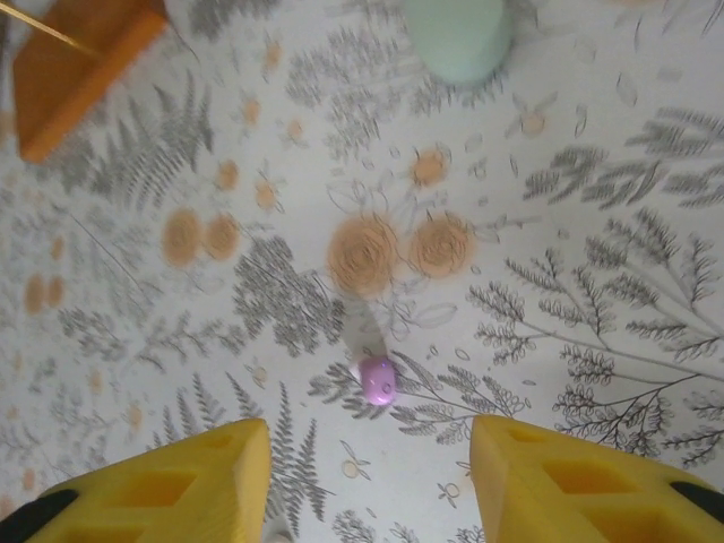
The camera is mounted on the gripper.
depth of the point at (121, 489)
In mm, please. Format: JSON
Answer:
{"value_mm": 66}
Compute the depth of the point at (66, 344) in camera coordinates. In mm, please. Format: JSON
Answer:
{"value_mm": 369}
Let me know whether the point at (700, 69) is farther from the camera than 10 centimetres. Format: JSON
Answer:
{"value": true}
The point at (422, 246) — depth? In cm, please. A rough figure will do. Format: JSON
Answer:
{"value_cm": 21}
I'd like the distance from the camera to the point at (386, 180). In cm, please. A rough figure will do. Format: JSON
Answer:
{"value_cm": 22}
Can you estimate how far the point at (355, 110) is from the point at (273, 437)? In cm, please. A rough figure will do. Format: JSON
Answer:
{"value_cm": 18}
